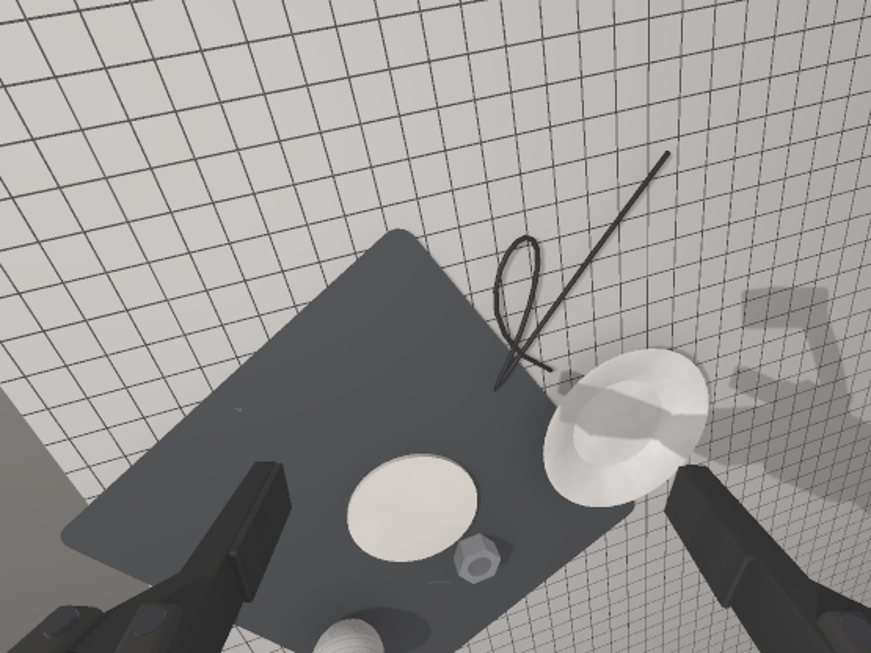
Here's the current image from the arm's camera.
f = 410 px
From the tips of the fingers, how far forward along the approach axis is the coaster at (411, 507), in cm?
Along where the gripper points, the separation between its tips and the coaster at (411, 507) is 14.4 centimeters.
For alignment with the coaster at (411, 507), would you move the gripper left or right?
To line up with the coaster at (411, 507), the gripper must shift left.
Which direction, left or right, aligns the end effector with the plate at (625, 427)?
Relative to the end effector, the plate at (625, 427) falls on the right.
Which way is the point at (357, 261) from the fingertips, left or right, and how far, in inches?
The horizontal offset in the image from the tool tip to the point at (357, 261) is 2.4 inches left.
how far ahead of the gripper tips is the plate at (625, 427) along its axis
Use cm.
Along the gripper's pointing direction, the plate at (625, 427) lies ahead of the fingertips by 18.7 centimeters.
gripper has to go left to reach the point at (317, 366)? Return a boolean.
true
